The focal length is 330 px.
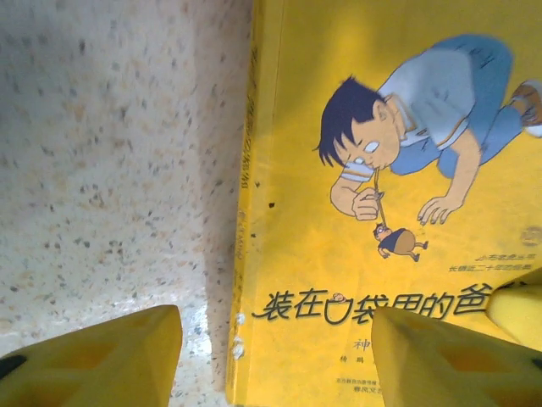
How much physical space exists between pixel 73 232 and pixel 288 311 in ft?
0.324

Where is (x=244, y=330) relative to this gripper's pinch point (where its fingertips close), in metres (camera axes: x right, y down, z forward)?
(-0.014, 0.027, 0.065)

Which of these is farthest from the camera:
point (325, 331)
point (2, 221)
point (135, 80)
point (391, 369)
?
point (325, 331)

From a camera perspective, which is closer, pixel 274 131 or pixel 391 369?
pixel 391 369

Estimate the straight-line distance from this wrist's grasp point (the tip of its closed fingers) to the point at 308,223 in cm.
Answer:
6.0

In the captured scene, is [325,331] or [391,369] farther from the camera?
[325,331]

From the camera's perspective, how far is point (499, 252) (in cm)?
14.7

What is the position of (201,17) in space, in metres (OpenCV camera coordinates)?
(-0.031, -0.084, 0.148)

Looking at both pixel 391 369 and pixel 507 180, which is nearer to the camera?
pixel 391 369

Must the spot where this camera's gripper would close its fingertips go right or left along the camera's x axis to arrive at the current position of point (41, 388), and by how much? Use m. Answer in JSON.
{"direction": "left", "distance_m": 0.043}

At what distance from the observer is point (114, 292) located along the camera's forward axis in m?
0.138

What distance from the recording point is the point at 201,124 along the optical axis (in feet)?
0.503

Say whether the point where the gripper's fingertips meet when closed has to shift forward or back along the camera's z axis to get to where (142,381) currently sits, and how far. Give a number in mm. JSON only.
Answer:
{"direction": "back", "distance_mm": 24}

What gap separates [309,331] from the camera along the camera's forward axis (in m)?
0.160

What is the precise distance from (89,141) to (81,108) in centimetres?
1.2

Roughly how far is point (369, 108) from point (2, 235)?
14.6 cm

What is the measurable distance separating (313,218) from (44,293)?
110mm

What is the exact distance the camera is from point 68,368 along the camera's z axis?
0.208ft

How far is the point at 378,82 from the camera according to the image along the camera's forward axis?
0.132 meters

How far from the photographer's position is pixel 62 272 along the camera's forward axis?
12.7 centimetres

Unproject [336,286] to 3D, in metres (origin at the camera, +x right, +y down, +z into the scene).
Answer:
(0.031, 0.039, 0.153)

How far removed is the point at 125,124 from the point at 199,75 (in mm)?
41

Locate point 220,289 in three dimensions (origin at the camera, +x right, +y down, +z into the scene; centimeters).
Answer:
(-2.6, 4.4, 16.7)

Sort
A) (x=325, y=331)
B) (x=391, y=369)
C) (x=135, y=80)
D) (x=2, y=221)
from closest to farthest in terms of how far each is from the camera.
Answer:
(x=391, y=369)
(x=2, y=221)
(x=135, y=80)
(x=325, y=331)

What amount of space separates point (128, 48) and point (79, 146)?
1.74 inches

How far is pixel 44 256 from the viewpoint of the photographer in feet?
0.403

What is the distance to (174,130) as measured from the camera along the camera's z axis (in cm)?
14.6
